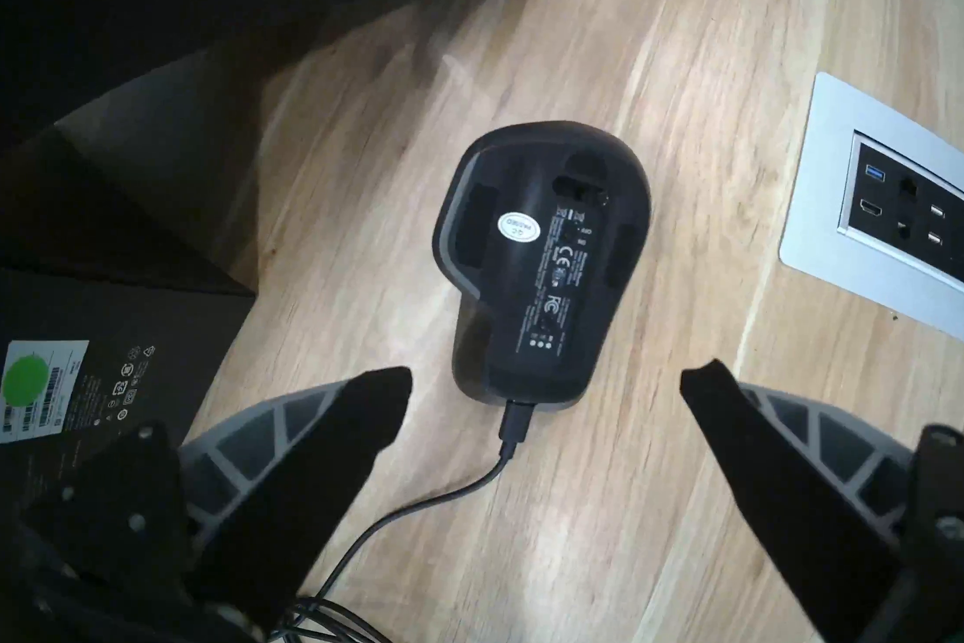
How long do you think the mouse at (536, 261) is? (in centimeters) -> 11.5 centimeters
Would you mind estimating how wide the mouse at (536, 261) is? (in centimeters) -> 7.7 centimeters
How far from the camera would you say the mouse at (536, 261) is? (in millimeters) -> 158 millimeters
